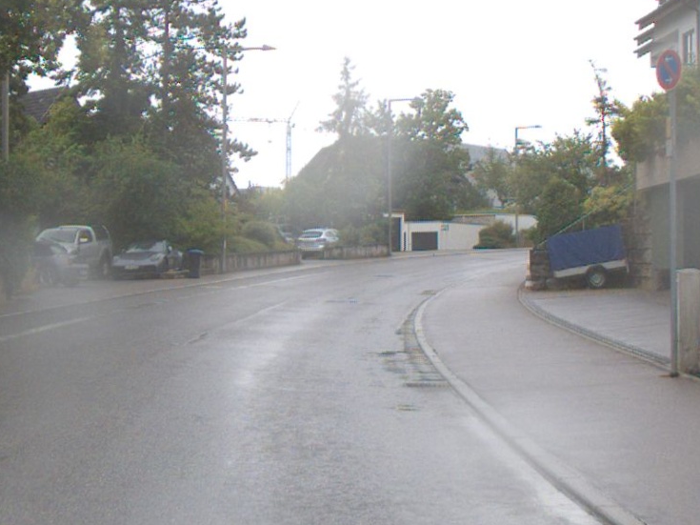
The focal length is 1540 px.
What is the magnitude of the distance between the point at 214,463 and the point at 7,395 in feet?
14.0

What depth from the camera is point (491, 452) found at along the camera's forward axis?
1151cm

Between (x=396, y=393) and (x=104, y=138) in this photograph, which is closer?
(x=396, y=393)

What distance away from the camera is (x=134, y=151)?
185ft

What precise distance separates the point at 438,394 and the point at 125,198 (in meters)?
43.0

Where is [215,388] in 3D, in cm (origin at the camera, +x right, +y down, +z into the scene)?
(-136, 122, 1559)

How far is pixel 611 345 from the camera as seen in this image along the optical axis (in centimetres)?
2039

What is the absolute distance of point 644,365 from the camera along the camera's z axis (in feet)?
56.8

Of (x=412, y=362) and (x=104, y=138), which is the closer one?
(x=412, y=362)

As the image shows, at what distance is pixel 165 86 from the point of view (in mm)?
63214

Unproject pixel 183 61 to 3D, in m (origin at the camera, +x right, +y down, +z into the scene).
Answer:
(-6.84, -7.89, 62.81)

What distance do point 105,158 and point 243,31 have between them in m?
8.79

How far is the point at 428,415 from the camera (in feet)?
44.8

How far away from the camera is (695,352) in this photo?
1703 centimetres

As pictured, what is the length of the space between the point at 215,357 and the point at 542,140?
106 ft

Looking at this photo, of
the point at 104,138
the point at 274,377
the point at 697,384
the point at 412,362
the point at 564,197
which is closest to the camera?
the point at 697,384

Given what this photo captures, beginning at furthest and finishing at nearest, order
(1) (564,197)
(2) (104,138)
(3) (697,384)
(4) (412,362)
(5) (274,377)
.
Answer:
(2) (104,138), (1) (564,197), (4) (412,362), (5) (274,377), (3) (697,384)

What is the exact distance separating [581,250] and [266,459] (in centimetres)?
3489

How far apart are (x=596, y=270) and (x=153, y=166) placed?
19.1 meters

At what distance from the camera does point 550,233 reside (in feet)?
147

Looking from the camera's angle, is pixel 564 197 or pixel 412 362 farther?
pixel 564 197

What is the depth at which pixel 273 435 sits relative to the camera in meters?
12.1

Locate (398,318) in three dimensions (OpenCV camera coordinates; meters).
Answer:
(0.93, 1.04, 30.51)
